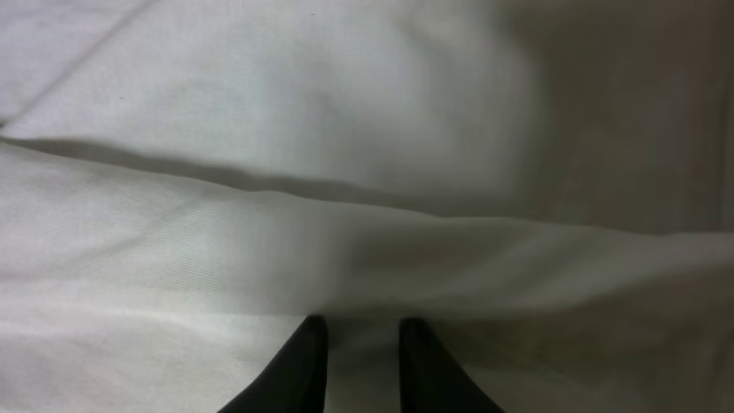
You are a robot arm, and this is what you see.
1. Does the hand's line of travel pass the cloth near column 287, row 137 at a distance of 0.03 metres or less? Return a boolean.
false
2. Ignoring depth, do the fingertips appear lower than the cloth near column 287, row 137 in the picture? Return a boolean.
True.
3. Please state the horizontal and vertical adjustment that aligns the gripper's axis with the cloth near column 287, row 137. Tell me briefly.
It's 0.8 inches to the left and 1.8 inches up.
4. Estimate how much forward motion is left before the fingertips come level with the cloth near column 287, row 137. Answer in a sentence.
Depth-wise, along the approach, the cloth near column 287, row 137 lies in front of the fingers by 1.2 inches.
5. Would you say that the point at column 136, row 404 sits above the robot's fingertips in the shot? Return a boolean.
False.
